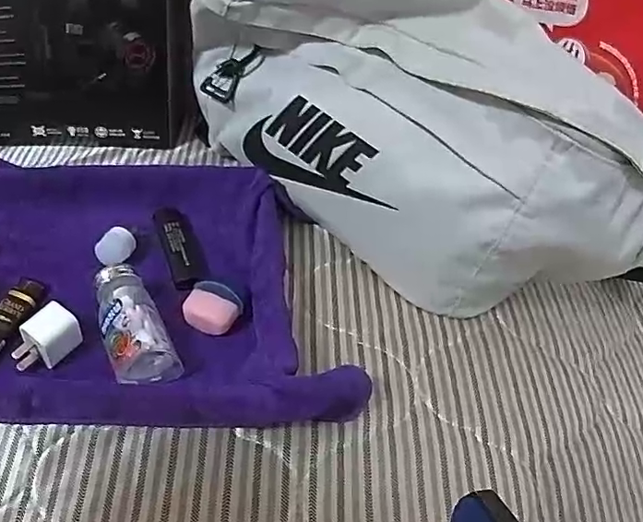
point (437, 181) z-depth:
35.0 centimeters.
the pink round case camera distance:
35.0 centimeters.
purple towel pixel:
(33, 397)
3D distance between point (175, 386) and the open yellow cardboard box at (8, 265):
No open yellow cardboard box in this image.
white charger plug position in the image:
(48, 335)
